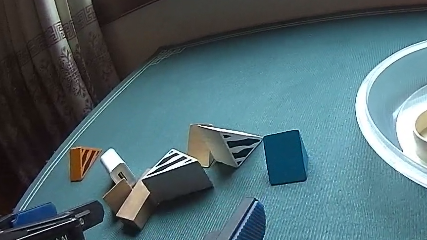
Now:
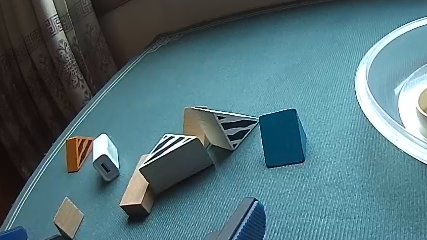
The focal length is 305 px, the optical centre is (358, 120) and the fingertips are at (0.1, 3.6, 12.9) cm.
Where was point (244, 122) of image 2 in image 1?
[248, 141]
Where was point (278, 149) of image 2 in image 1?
[282, 168]
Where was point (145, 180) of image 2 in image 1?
[147, 190]
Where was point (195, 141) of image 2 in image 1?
[197, 163]
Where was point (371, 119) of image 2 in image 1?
[370, 140]
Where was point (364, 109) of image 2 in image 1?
[364, 131]
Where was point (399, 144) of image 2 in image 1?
[396, 166]
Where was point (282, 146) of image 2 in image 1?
[285, 165]
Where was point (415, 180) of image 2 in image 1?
[412, 200]
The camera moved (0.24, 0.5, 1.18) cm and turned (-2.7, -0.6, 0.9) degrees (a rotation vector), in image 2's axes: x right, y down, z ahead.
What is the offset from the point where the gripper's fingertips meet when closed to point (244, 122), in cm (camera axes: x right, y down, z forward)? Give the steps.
Match in image 1: (248, 141)
Lens distortion: small
Without the rotation = (248, 141) rotated by (2.7, 0.6, -0.9) degrees = (252, 128)
Shift in x = 252 - 244 = 8 px, too small to triangulate
Depth by eye: about 23.8 cm
Right of the camera: about -9.4 cm
Down from the camera: about 0.2 cm
From the fingertips = (right, down, depth) - fingertips = (-9.4, 0.2, 23.8) - (0.1, 3.6, 12.9) = (-9.5, -3.4, 10.9) cm
Between the fingers? no
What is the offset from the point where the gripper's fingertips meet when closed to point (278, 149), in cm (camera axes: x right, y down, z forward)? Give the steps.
Match in image 1: (282, 168)
Lens distortion: small
Without the rotation = (282, 168) rotated by (2.7, 0.6, -0.9) degrees = (286, 154)
Shift in x = 286 - 278 = 8 px, too small to triangulate
Depth by eye: about 21.1 cm
Right of the camera: about -5.7 cm
Down from the camera: about 2.1 cm
From the fingertips = (right, down, depth) - fingertips = (-5.7, 2.1, 21.1) - (0.1, 3.6, 12.9) = (-5.8, -1.5, 8.2) cm
Between the fingers? no
